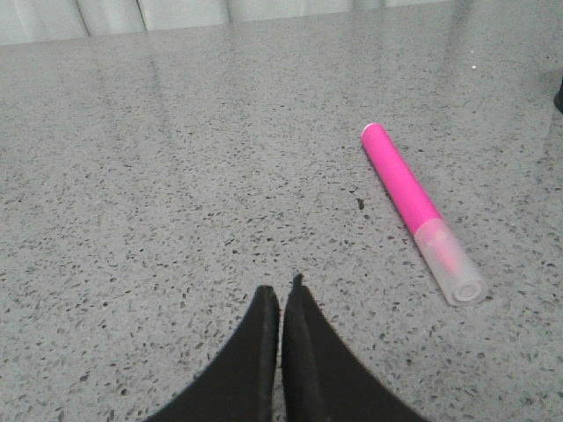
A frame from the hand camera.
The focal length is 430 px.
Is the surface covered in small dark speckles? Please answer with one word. Yes
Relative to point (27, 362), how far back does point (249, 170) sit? Depth difference is 3.7 inches.
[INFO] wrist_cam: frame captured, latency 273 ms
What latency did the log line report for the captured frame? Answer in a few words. 273 ms
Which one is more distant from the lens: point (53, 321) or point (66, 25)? Point (66, 25) is the farther one.
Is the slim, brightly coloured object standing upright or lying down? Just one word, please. Lying
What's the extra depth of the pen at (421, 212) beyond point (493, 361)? I'd say 1.9 inches.
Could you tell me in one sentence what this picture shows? A bright pink, pen-like stick with a pale translucent end rests on a grey surface, with two dark gripper tips poking in from the bottom edge.
